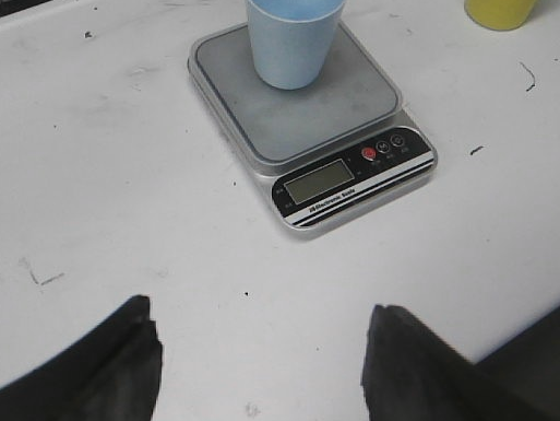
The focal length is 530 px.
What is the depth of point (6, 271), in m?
0.397
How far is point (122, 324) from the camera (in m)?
0.102
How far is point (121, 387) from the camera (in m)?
0.094
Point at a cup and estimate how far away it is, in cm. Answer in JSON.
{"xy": [289, 63], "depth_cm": 40.9}
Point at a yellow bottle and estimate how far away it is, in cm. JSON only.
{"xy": [501, 3], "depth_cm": 52.0}
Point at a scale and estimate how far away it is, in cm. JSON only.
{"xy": [331, 149], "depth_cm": 43.1}
